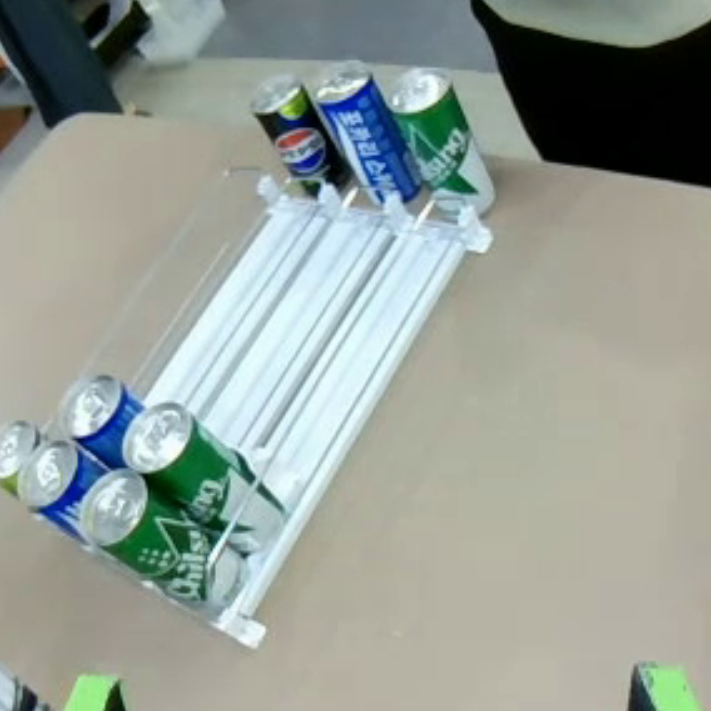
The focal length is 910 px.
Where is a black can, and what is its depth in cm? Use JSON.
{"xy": [284, 106], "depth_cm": 76.3}
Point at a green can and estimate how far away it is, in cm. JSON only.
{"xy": [424, 103], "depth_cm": 66.6}
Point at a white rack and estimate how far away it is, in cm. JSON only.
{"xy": [284, 366], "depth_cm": 74.6}
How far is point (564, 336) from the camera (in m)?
0.666
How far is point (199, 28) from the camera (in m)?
2.904
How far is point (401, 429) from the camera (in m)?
0.677
